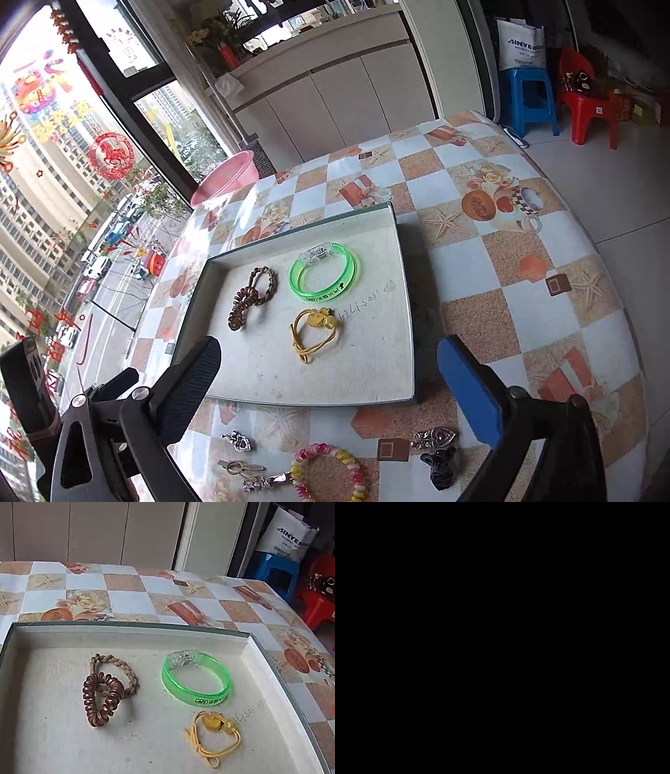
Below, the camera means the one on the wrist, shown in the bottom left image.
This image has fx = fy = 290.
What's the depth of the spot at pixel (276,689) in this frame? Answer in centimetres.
31.1 centimetres
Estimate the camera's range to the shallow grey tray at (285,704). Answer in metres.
0.293 metres
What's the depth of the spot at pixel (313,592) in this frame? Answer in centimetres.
173.3 centimetres
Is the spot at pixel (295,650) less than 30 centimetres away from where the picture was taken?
No
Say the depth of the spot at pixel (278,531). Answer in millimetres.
1515 millimetres
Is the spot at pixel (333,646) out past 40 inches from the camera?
Yes
